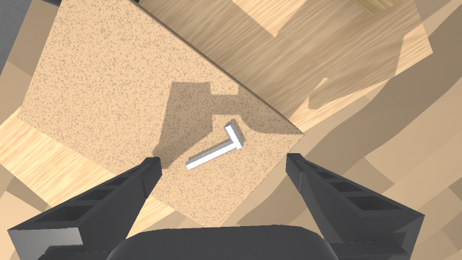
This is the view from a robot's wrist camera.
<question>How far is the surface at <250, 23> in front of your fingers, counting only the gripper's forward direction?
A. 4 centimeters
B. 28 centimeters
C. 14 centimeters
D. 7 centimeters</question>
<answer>D.</answer>
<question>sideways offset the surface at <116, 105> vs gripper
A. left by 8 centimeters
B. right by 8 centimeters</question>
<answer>A.</answer>
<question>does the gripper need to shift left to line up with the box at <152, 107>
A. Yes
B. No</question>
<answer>A.</answer>
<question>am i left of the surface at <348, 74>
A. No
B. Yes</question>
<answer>B.</answer>
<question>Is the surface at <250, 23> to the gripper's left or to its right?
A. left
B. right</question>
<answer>B.</answer>
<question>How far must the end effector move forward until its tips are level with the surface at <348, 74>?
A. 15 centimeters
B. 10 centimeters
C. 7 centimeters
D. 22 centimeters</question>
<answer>C.</answer>
